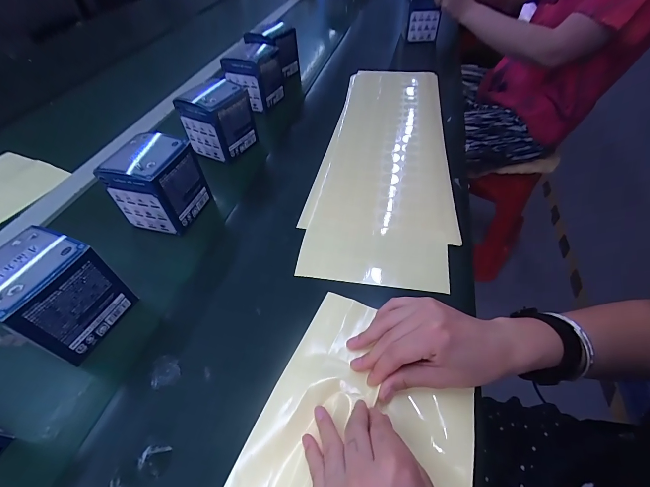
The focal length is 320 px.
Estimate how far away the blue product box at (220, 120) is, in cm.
49.9
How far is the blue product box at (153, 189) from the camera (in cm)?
40.2
